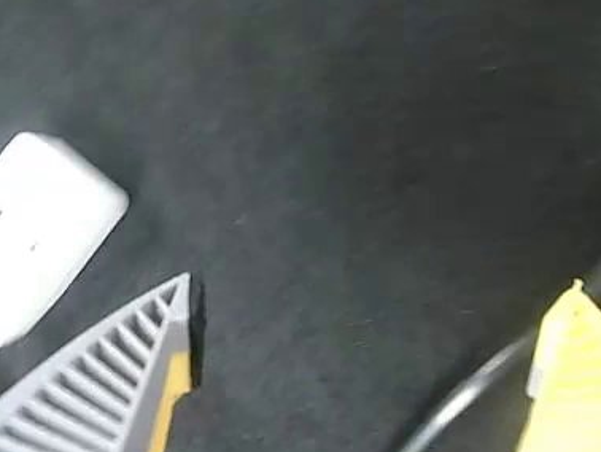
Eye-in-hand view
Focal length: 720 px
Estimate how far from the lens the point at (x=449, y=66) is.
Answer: 18.6 centimeters
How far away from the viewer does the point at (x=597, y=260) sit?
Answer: 18.5 centimeters
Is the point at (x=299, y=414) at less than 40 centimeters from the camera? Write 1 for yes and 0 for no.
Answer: 1
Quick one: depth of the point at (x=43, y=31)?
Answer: 19.0 centimeters
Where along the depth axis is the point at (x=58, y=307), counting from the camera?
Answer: 19.2 centimeters
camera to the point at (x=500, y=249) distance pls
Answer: 18.6 centimeters
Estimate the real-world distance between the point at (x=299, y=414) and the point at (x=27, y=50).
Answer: 12.1 centimeters
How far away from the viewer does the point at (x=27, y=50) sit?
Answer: 19.0 centimeters
